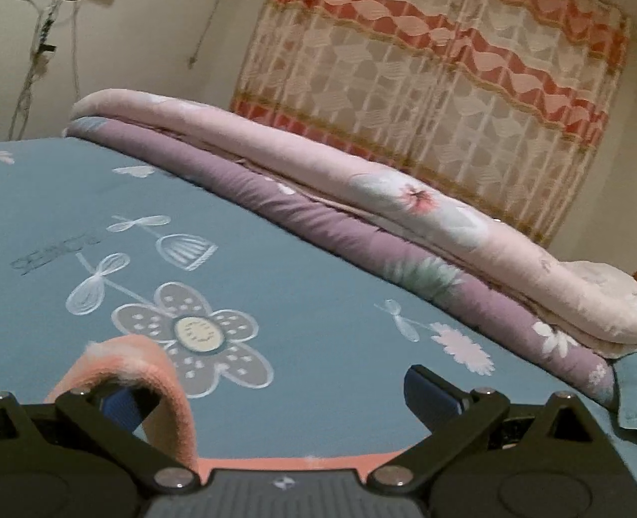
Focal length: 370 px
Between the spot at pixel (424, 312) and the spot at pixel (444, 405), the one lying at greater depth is the spot at pixel (424, 312).
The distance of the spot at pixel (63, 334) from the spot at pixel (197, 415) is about 0.148 metres.
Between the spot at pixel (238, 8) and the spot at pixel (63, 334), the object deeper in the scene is the spot at pixel (238, 8).
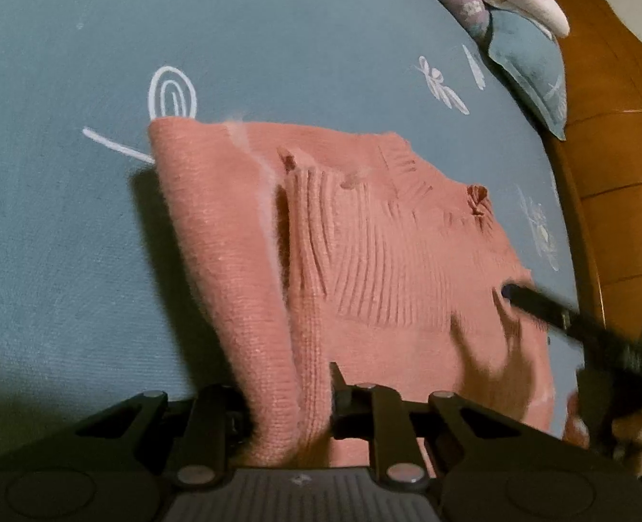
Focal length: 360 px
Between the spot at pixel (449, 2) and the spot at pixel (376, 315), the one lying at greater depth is the spot at pixel (449, 2).
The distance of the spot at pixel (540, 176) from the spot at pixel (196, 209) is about 0.894 metres.
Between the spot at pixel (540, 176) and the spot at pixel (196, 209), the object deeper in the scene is the spot at pixel (540, 176).
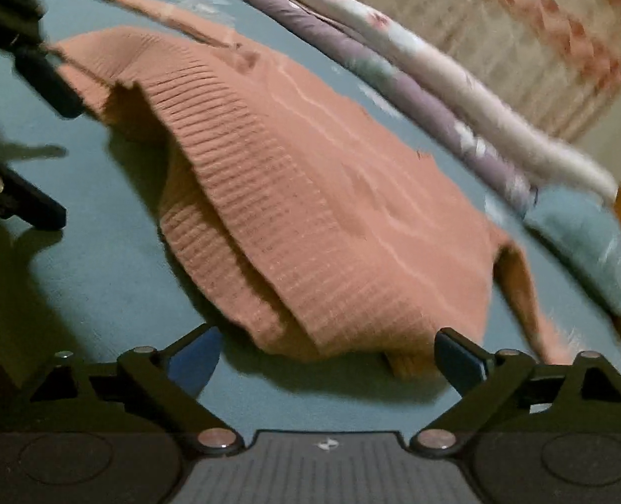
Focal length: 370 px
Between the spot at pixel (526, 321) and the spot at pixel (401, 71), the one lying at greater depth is the spot at pixel (401, 71).
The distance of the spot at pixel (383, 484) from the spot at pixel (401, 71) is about 1.108 metres.
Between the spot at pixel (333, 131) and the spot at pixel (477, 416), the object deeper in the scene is the spot at pixel (333, 131).
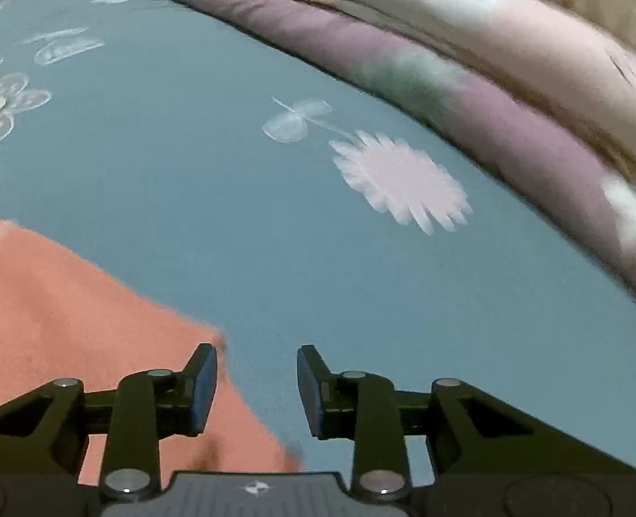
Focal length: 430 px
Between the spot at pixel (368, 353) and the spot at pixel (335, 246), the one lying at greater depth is the spot at pixel (335, 246).
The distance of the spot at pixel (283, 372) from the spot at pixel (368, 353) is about 0.057 metres.
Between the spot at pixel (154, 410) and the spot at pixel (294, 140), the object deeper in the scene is the spot at pixel (294, 140).
